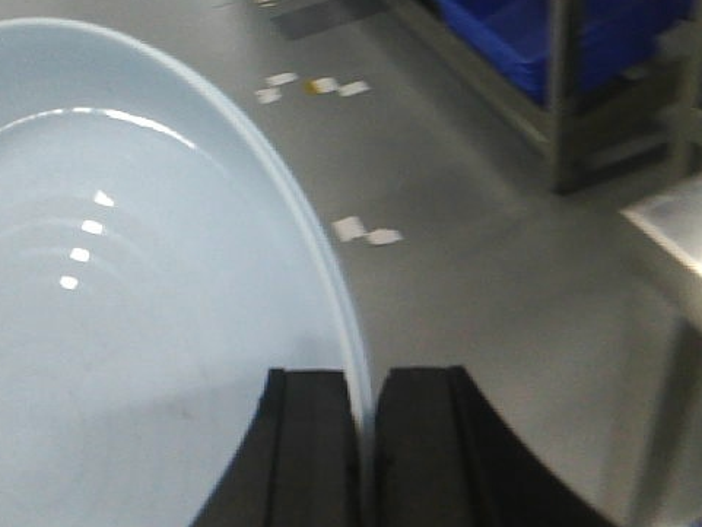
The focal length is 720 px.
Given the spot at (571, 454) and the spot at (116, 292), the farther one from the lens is the spot at (571, 454).
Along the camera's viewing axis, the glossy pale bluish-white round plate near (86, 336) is 0.17 m out.
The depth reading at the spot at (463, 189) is 1.65 m.
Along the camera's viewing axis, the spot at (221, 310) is 0.16 m out.
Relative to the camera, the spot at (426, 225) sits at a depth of 1.60 m.
